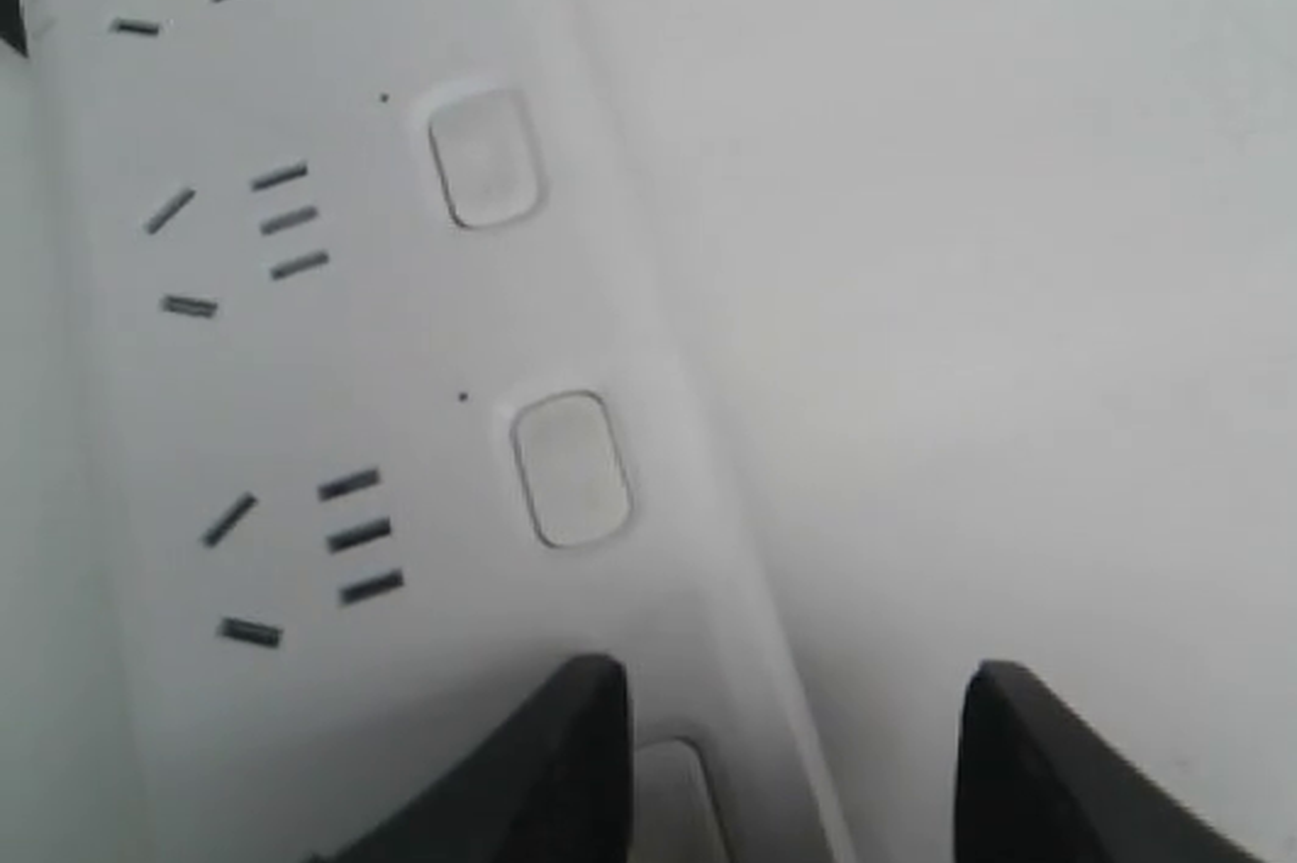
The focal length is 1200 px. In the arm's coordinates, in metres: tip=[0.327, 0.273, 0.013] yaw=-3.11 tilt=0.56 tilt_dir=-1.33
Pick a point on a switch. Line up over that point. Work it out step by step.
Switch: at (678, 832)
Where the gripper would land: (794, 813)
Offset right in the picture ≈ -0.011 m
Offset up in the picture ≈ -0.003 m
Picture right, in the arm's axes = (cos(yaw), sin(yaw)) = (cos(-3.11), sin(-3.11)) = (-1.000, -0.032)
Picture up, in the arm's axes = (-sin(yaw), cos(yaw)) = (0.032, -1.000)
Move = offset right × picture right + offset up × picture up = -0.011 × (-1.000, -0.032) + (-0.003) × (0.032, -1.000) = (0.011, 0.003) m
New position = tip + move = (0.327, 0.273) + (0.011, 0.003) = (0.338, 0.276) m
Distance to move = √(0.011² + 0.003²) = 0.011 m
Already lined up (within 0.02 m)? 0.011 < 0.02, so yes
